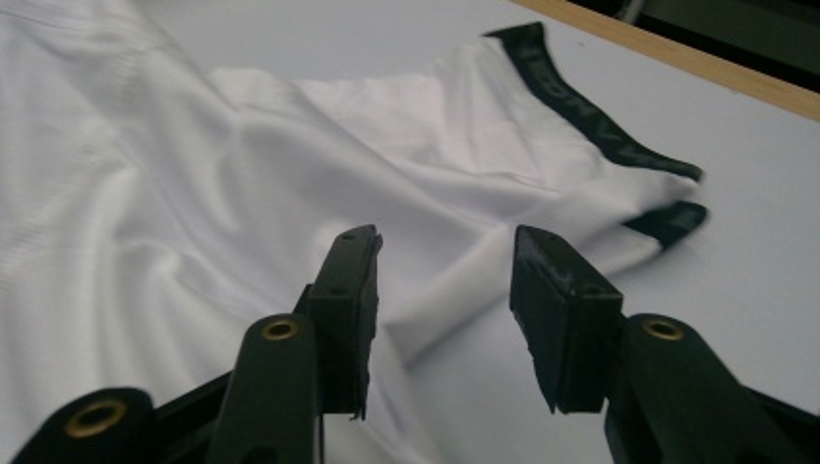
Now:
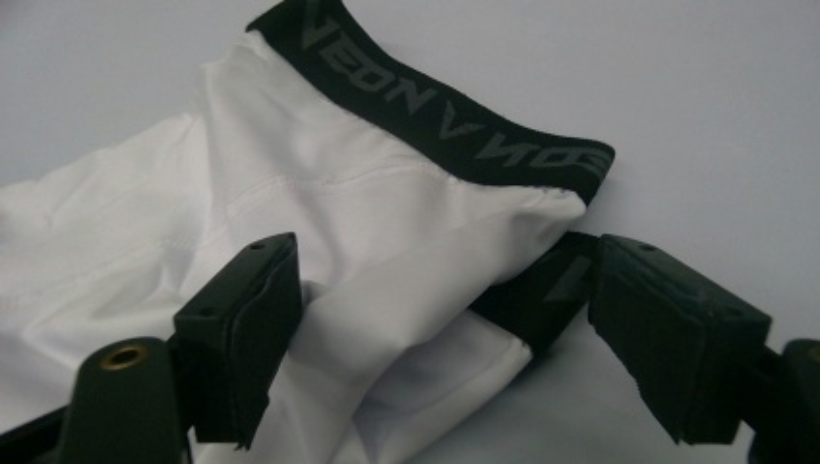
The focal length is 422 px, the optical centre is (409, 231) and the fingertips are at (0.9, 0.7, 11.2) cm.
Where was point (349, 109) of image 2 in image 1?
[544, 102]
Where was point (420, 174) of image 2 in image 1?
[587, 148]
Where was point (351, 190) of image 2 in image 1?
[545, 147]
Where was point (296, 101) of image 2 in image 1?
[514, 87]
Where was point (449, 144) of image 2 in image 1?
[604, 141]
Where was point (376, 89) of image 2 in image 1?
[559, 97]
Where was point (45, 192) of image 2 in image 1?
[334, 92]
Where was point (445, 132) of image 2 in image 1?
[601, 133]
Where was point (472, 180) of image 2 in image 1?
[617, 162]
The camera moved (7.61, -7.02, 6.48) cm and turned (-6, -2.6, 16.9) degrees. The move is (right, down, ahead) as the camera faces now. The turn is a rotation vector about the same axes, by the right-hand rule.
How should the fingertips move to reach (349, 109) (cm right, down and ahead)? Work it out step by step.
Match in image 1: (544, 102)
Lens distortion: small
Corrected for the turn = (544, 102) rotated by (6, 2.6, -16.9) degrees = (519, 11)
Disparity in x = 519 − 349 = 170 px
Pixels from centre = 519 − 409 = 110 px
Depth = (focal length × move right − pixels from centre × move ahead) / disparity = (422 × 7.61 − 110 × 6.48) / 170 = (3211.42 − 712.8) / 170 = 2498.62 / 170 = 14.7 cm
Right of the camera = (x − centre x) × depth / focal length = (349 − 409) × 14.7 / 422 = -2.1 cm
Down from the camera = (y − centre y) × depth / focal length = (109 − 231) × 14.7 / 422 = -4.2 cm
Offset = (right, down, depth) − fingertips = (-2.1, -4.2, 14.7) − (0.9, 0.7, 11.2) = (-3.0, -4.9, 3.5) cm
Would the fingertips close on that exact spot? no
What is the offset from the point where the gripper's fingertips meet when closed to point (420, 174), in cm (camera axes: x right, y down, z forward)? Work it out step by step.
Match in image 1: (587, 148)
Lens distortion: small
Corrected for the turn = (587, 148) rotated by (6, 2.6, -16.9) degrees = (576, 45)
Disparity in x = 576 − 420 = 156 px
Pixels from centre = 576 − 409 = 167 px
Depth = (focal length × move right − pixels from centre × move ahead) / disparity = (422 × 7.61 − 167 × 6.48) / 156 = (3211.42 − 1082.16) / 156 = 2129.26 / 156 = 13.6 cm
Right of the camera = (x − centre x) × depth / focal length = (420 − 409) × 13.6 / 422 = 0.4 cm
Down from the camera = (y − centre y) × depth / focal length = (174 − 231) × 13.6 / 422 = -1.8 cm
Offset = (right, down, depth) − fingertips = (0.4, -1.8, 13.6) − (0.9, 0.7, 11.2) = (-0.5, -2.5, 2.4) cm
Would the fingertips close on that exact spot? no
